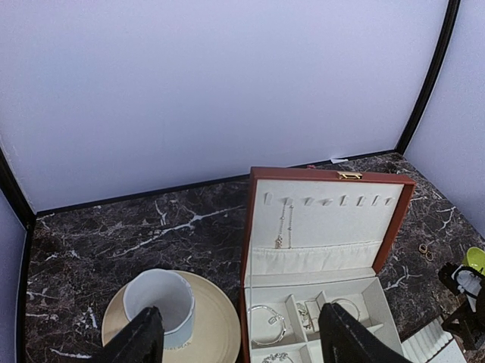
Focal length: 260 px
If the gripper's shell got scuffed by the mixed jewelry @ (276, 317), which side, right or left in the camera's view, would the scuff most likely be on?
right
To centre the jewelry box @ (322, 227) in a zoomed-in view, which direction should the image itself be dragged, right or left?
left
